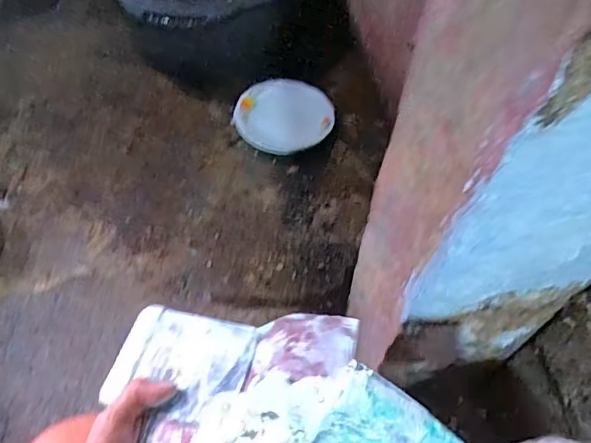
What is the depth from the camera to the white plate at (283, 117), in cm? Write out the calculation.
Opposite edges: (232, 116), (335, 116)
Physical size parallel to the image plane ≈ 22.9 cm
Size in pixels = 335 − 232 = 103 px
Focal length ≈ 510 px
Depth = focal length × physical size ÷ size in pixels = 510 × 22.9 ÷ 103 = 113.4 cm
